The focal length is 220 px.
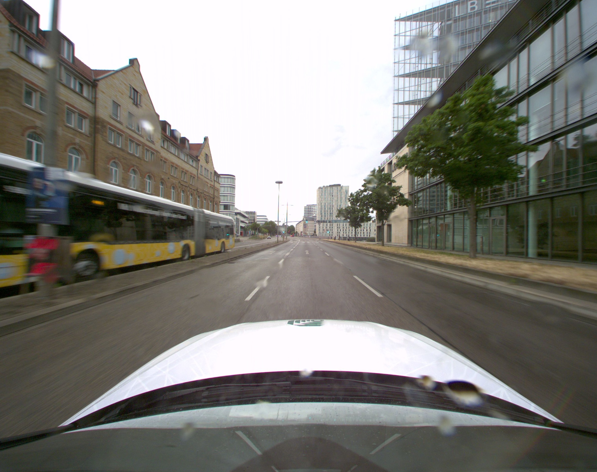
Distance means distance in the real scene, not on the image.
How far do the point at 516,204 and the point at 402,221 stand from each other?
17.5m

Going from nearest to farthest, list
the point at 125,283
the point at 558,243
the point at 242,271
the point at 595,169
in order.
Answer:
the point at 125,283 < the point at 242,271 < the point at 595,169 < the point at 558,243

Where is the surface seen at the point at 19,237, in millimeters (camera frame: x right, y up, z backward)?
(-6793, -45, -5581)

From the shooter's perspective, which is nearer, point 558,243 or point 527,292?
point 527,292

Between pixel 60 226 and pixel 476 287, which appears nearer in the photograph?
pixel 60 226

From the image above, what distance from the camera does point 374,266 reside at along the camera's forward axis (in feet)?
36.3

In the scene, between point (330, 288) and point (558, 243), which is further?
point (558, 243)

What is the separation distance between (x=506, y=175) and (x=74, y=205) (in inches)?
726

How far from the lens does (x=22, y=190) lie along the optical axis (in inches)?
216

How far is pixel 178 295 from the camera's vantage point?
5.91 m

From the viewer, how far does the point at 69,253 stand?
5122mm

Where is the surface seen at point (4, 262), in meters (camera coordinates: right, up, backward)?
(-6.76, -0.61, -5.28)

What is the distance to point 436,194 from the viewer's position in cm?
2552

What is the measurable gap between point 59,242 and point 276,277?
5.77m

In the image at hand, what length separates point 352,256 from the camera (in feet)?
52.9

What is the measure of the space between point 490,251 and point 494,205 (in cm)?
372

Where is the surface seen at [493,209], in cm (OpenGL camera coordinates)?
(1645, 215, -1850)

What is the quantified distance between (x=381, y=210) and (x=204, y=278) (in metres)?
23.6

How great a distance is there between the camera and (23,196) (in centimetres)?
553

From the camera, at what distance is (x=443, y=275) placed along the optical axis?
830 cm

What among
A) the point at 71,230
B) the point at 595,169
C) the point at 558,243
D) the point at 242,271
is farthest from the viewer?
the point at 558,243

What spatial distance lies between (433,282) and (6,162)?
12.3 m

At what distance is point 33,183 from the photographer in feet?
16.2
